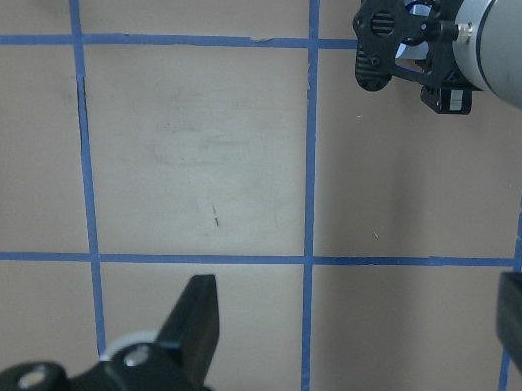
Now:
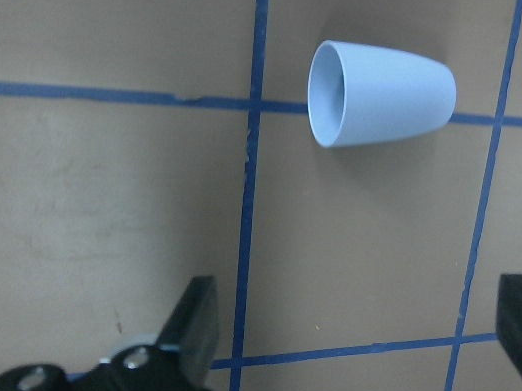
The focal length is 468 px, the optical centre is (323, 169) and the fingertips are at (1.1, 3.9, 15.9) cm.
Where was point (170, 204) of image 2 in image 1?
[251, 124]
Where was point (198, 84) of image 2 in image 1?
[268, 28]
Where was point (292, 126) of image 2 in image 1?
[345, 59]
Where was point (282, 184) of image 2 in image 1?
[339, 108]
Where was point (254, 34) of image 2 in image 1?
out of view
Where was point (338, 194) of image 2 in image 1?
[389, 117]
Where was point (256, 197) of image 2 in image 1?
[318, 119]
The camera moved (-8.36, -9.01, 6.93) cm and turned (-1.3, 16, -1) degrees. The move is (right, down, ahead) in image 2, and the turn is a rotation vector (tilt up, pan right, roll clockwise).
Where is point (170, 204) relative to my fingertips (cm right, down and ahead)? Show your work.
Same point in image 1: (251, 124)
Lens distortion: small
Corrected for the turn = (251, 124) rotated by (1.3, -16, 1) degrees = (108, 106)
Disparity in y = 106 - 204 = -98 px
Pixels from centre = 106 - 169 = -63 px
Depth = (focal length * move down - pixels from centre * move ahead) / disparity = (468 * (-9.01) - (-63) * 6.93) / (-98) = (-4216.68 - (-436.59)) / (-98) = -3780.09 / (-98) = 38.6 cm
Right of the camera = (x - centre x) * depth / focal length = (170 - 323) * 38.6 / 468 = -12.6 cm
Down from the camera = (y - centre y) * depth / focal length = (204 - 169) * 38.6 / 468 = 2.9 cm
From the fingertips = (right, down, depth) - fingertips = (-12.6, 2.9, 38.6) - (1.1, 3.9, 15.9) = (-13.7, -1.0, 22.7) cm
Between the fingers? no
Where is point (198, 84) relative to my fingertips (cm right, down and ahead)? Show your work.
Same point in image 1: (268, 28)
Lens distortion: small
Corrected for the turn = (268, 28) rotated by (1.3, -16, 1) degrees = (129, 3)
Disparity in y = 3 - 84 = -81 px
Pixels from centre = 3 - 169 = -166 px
Depth = (focal length * move down - pixels from centre * move ahead) / disparity = (468 * (-9.01) - (-166) * 6.93) / (-81) = (-4216.68 - (-1150.38)) / (-81) = -3066.3 / (-81) = 37.9 cm
Right of the camera = (x - centre x) * depth / focal length = (198 - 323) * 37.9 / 468 = -10.1 cm
Down from the camera = (y - centre y) * depth / focal length = (84 - 169) * 37.9 / 468 = -6.9 cm
From the fingertips = (right, down, depth) - fingertips = (-10.1, -6.9, 37.9) - (1.1, 3.9, 15.9) = (-11.2, -10.8, 22.0) cm
Between the fingers? no
